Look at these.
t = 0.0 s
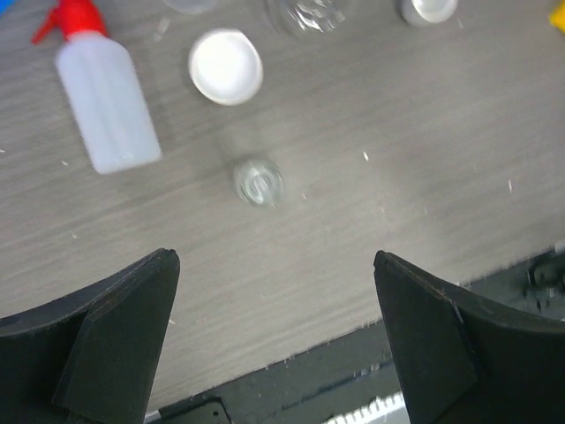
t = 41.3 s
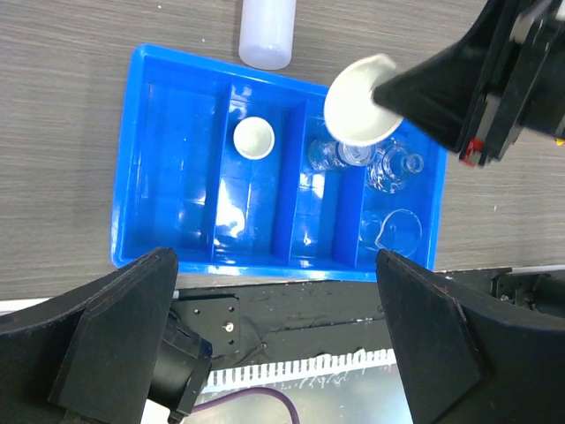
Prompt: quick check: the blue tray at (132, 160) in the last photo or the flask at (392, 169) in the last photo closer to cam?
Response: the blue tray

